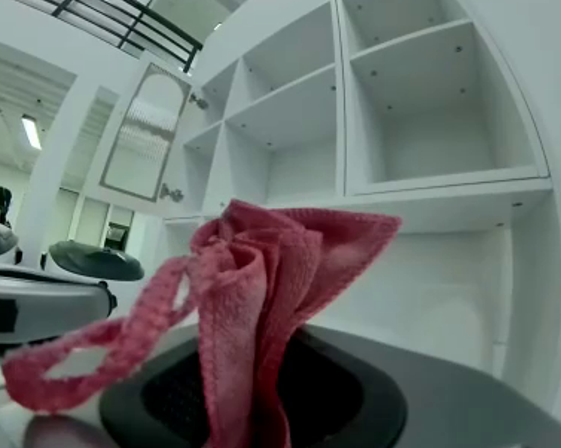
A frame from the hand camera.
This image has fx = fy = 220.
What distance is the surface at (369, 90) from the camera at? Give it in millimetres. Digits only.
453
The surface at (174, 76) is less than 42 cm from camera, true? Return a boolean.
false
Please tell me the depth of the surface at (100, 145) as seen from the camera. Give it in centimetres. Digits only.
57.2
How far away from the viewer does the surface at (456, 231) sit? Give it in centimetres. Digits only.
40.6
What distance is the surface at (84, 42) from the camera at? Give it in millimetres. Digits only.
1151
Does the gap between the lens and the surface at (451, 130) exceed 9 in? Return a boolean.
true
